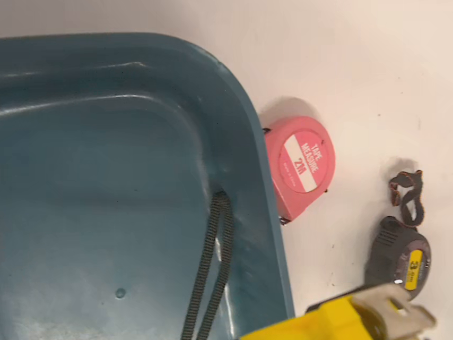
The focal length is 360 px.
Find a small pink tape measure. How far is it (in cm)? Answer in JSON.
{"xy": [301, 151], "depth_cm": 26.6}
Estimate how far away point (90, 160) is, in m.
0.21
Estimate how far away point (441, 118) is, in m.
0.38
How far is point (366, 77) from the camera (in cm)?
31.5
